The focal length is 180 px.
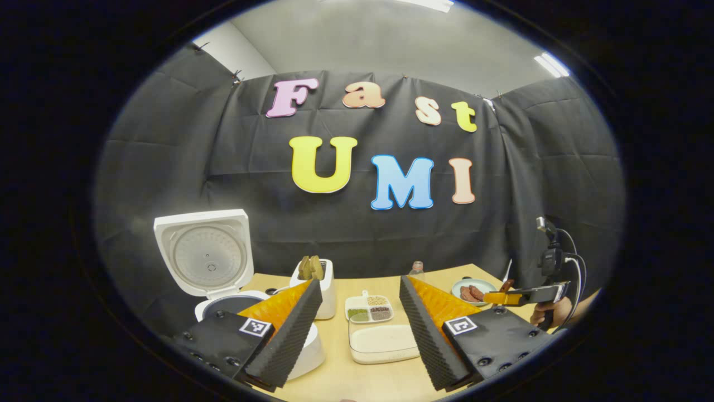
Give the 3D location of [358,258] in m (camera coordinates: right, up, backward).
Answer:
(0.004, -0.336, -0.963)

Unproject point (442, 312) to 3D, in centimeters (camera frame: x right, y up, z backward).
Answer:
(5.1, -7.3, -8.0)

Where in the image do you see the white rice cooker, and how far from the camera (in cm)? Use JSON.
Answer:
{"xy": [223, 290], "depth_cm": 32.3}

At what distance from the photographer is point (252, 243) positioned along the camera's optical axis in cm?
84.4

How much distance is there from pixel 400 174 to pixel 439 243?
0.547 m

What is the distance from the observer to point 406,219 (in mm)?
975

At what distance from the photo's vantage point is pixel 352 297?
2.150 feet

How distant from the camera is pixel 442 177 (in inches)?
39.02

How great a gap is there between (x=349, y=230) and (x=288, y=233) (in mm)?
330

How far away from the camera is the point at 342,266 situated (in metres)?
0.954

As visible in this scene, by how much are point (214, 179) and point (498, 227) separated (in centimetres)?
194.0

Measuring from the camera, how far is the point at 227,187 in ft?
2.607

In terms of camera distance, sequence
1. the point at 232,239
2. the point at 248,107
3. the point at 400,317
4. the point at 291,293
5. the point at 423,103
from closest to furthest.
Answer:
the point at 291,293 < the point at 232,239 < the point at 400,317 < the point at 248,107 < the point at 423,103

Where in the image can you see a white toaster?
[321,285]

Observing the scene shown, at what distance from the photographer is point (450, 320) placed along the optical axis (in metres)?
0.070

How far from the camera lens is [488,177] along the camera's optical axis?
99.4cm

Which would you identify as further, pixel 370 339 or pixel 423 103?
pixel 423 103

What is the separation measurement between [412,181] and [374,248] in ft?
1.577

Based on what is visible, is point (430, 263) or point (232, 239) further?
point (430, 263)
